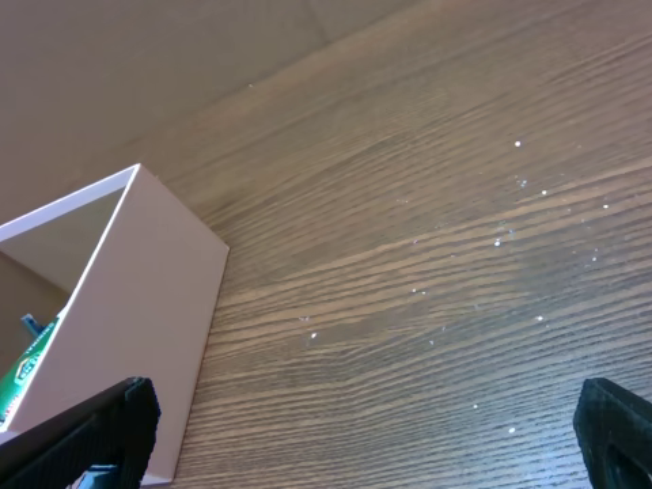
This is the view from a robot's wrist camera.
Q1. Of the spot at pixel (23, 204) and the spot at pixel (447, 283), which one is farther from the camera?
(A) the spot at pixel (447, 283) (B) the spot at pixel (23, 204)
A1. B

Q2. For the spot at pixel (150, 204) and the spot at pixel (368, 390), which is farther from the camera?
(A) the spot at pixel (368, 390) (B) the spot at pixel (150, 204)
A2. B

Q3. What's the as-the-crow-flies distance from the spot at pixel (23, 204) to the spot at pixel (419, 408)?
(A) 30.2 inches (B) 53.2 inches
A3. A

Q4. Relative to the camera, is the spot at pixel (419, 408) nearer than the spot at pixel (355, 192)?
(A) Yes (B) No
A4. A

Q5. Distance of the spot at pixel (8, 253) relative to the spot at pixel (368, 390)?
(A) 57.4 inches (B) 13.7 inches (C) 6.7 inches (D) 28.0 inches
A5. B

